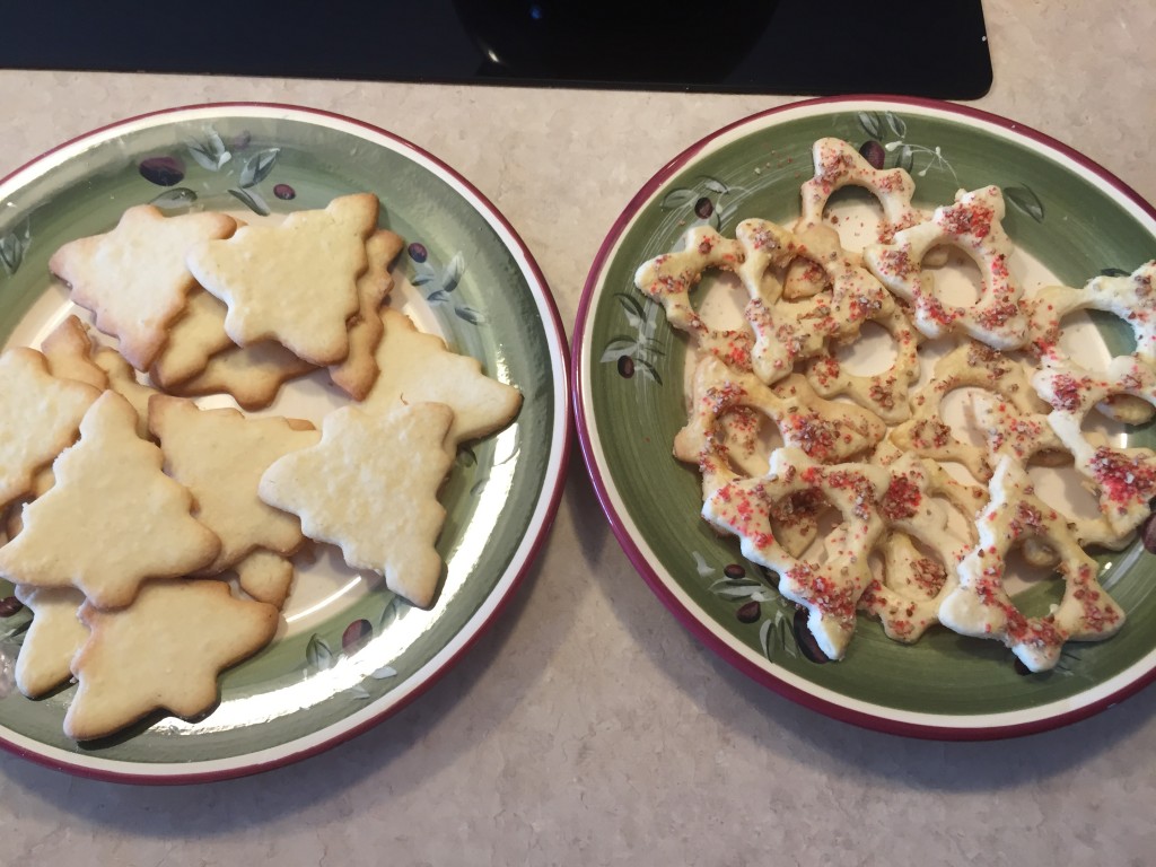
Q1. For a 200 millimetres opening, is the frosted cookie near (995, 600) narrow enough?
A1. Yep

Q2. i need the depth for the frosted cookie near (995, 600)
(Unit: millimeters)
A2. Roughly 501 millimetres

